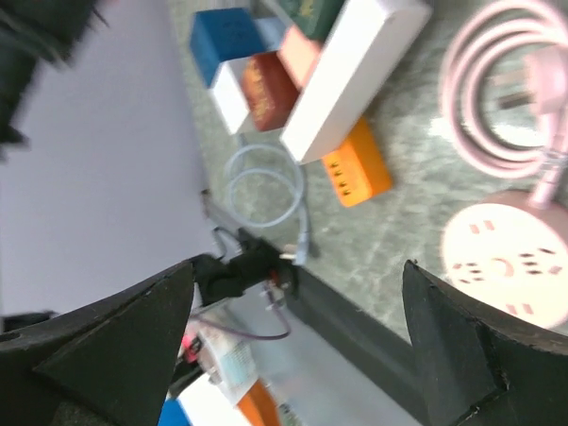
Q: How far apart sideways are the gripper tips and the long white plastic power strip seen at [374, 32], and in what direction? (Unit: cm) A rough figure will do. Digits only. Count right as positive.
A: 5
Q: How much farther forward along the gripper's pointing direction is the long white plastic power strip seen at [374, 32] than the fingertips? (Unit: cm) A rough figure will do. Digits only.
A: 16
